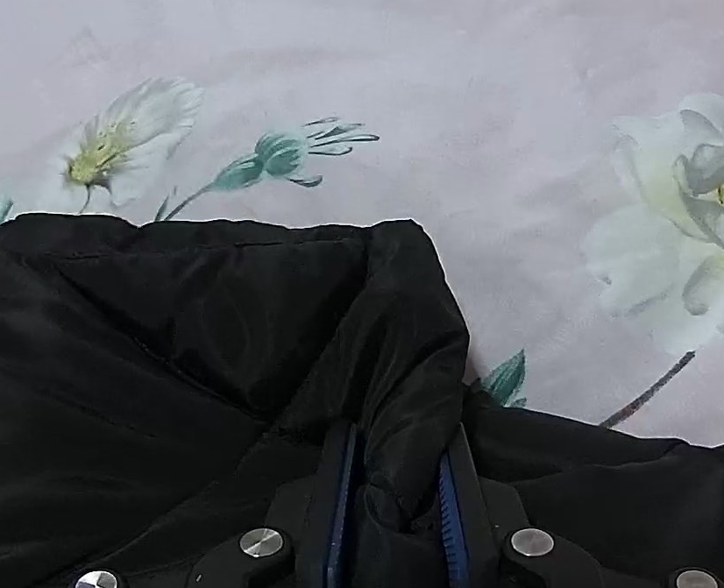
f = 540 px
Operator: Camera distance of the spot at pixel (706, 180)? Report lengths in millimeters. No need to be exact.
Robot: approximately 140 mm
Operator: What's the depth to the spot at pixel (126, 120)? Report lengths in millimeters. No need to be exact.
Robot: approximately 250 mm
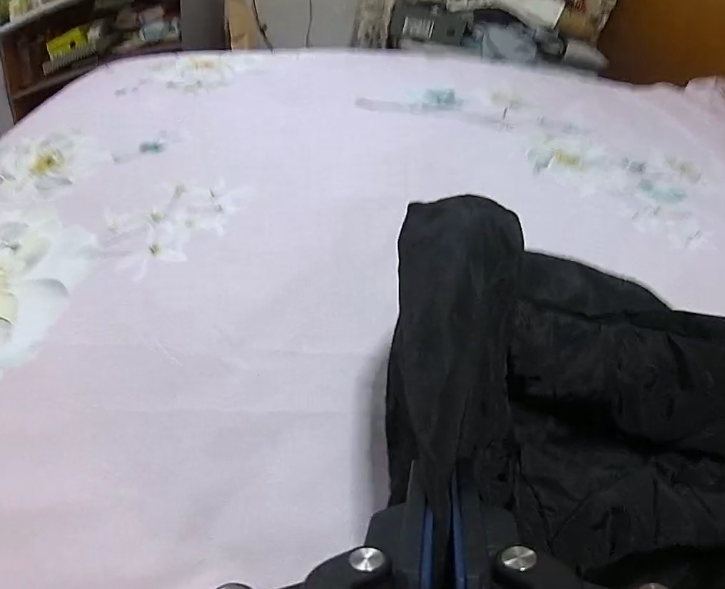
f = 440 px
Operator: Camera distance of the spot at pixel (649, 18)? Report lengths in millimeters. No need to be exact.
Robot: approximately 1067 mm
Operator: What's the depth to the spot at pixel (120, 514)? Report lengths in millimeters. No need to be exact.
Robot: approximately 165 mm
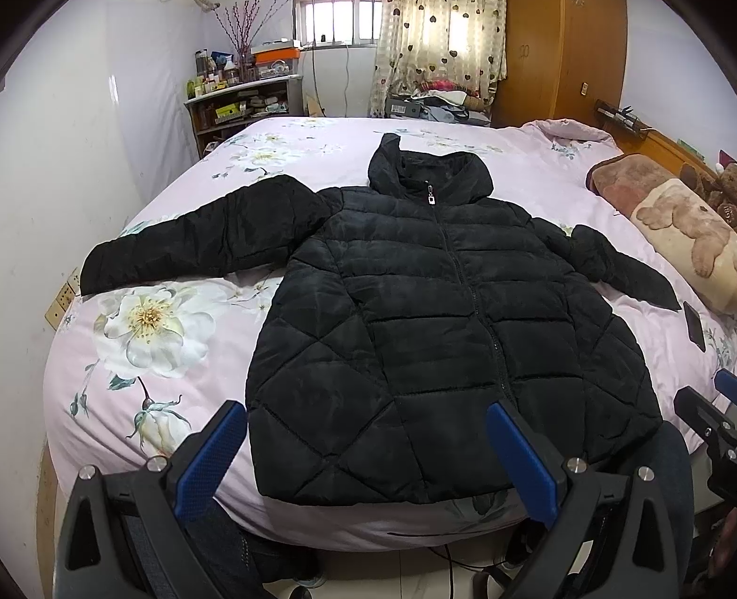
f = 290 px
Operator: Camera distance of the spot at pixel (174, 352)? Report lengths in millimeters. No need to be exact.
Robot: approximately 278 mm
Operator: What's the depth to the spot at pixel (593, 271)? Report lengths in millimeters. No need to be exact.
Robot: approximately 397 mm
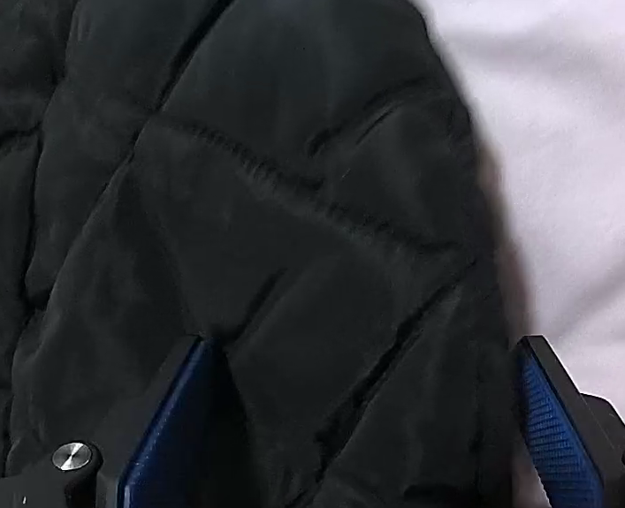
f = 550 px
Operator: Camera distance of the spot at pixel (44, 12)? Report lengths in millimeters. No need to be exact.
Robot: approximately 159 mm
Operator: What's the depth to the spot at pixel (248, 431)? Report lengths in millimeters. No need to be exact.
Robot: approximately 106 mm
